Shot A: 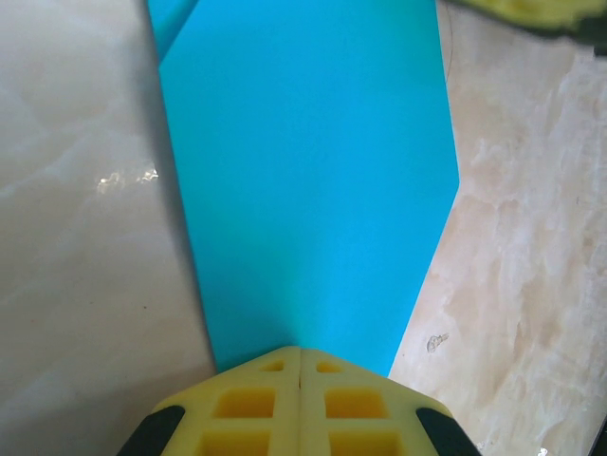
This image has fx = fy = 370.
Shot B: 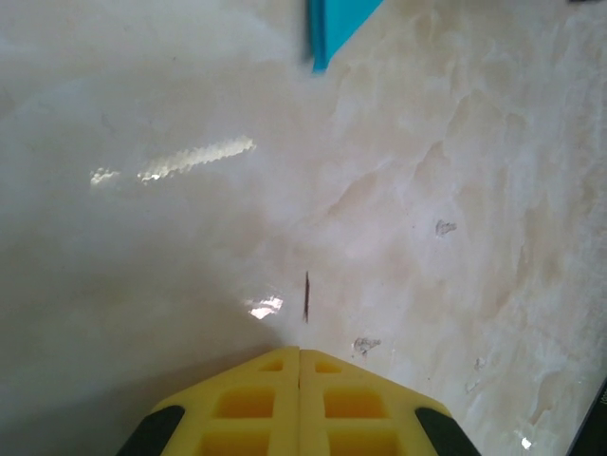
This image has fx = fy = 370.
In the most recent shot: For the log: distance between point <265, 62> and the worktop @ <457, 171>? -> 8.7cm
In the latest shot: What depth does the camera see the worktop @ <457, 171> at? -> 13.8cm
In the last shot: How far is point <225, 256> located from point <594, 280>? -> 30.1cm
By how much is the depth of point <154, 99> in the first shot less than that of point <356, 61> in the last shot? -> 3.3cm
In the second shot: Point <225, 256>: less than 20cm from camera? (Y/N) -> Y
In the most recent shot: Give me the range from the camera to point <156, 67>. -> 7.0cm
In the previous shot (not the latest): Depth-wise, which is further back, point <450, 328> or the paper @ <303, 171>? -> point <450, 328>
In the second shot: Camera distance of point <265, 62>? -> 8.4cm
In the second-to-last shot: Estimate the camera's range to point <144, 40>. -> 6.7cm
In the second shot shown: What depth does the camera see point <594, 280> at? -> 27.0cm
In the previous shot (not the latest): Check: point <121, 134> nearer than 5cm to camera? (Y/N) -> N
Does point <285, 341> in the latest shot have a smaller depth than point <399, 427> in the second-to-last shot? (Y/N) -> N
